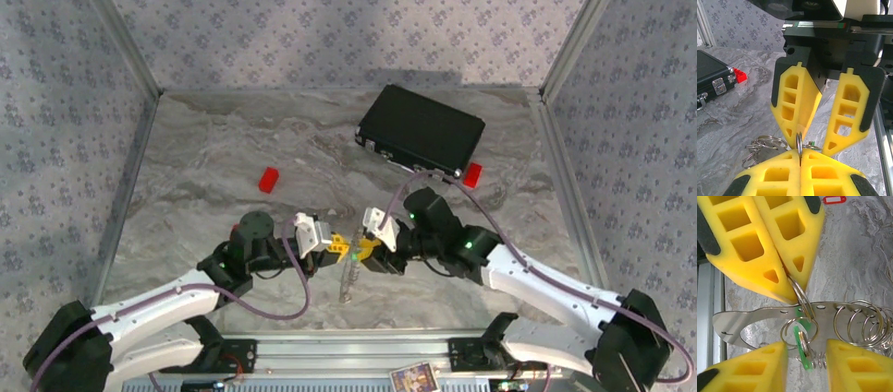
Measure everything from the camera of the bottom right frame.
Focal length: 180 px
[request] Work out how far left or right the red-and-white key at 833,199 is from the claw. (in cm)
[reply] 6.0 centimeters to the right
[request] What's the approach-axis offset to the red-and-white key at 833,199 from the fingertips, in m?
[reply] 0.346 meters
